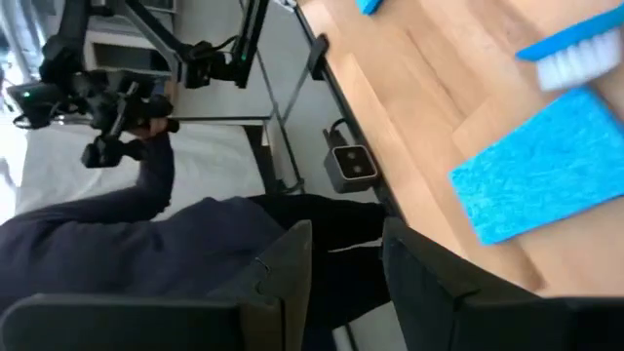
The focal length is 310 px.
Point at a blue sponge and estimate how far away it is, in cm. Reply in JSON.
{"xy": [547, 174], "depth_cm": 18.7}
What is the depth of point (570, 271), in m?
0.195
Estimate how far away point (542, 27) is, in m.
0.199
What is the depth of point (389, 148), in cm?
33.2
